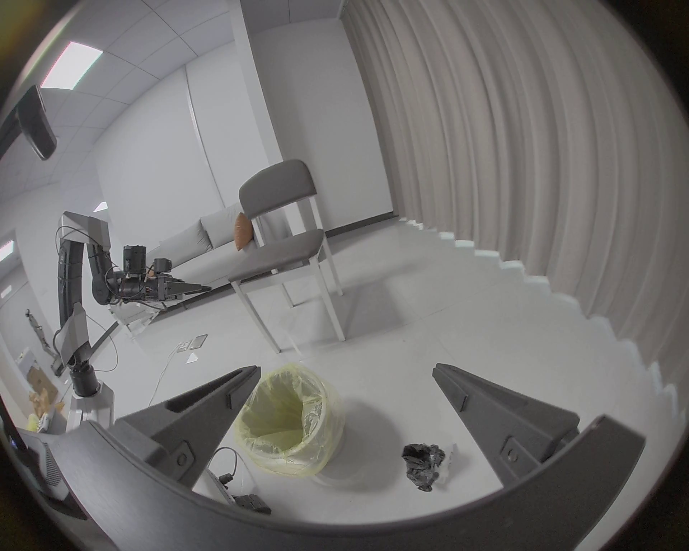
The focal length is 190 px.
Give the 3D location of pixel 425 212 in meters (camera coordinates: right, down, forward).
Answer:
(0.763, -0.600, 1.602)

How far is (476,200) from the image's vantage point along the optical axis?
966 millimetres

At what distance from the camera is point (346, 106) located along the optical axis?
5.525 ft

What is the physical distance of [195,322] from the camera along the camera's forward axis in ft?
4.336

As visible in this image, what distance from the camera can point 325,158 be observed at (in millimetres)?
1933

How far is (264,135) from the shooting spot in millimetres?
1164

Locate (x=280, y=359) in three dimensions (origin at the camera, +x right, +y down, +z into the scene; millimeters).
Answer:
(-295, 386, 799)

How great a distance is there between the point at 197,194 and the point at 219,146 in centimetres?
62.9

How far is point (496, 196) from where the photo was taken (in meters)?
0.839

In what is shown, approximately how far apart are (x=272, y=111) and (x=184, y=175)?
51.86 inches

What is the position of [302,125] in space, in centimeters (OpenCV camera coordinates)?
(-46.8, -171.3, 171.8)

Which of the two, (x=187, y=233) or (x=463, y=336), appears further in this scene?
(x=187, y=233)

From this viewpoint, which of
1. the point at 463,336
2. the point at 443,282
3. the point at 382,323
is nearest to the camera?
the point at 463,336

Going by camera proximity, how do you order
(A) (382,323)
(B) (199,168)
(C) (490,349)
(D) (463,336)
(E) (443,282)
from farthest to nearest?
(B) (199,168)
(E) (443,282)
(A) (382,323)
(D) (463,336)
(C) (490,349)

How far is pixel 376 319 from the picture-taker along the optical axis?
877mm

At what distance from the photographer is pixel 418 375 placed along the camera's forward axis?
0.571 metres

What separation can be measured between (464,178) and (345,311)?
117.1 cm

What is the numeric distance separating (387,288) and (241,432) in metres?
0.941

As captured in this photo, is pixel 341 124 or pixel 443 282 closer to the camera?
pixel 443 282

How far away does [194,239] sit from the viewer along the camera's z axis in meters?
1.717

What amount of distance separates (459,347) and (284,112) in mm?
2599

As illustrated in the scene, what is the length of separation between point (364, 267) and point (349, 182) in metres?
1.307

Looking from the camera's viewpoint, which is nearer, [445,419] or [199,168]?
[445,419]
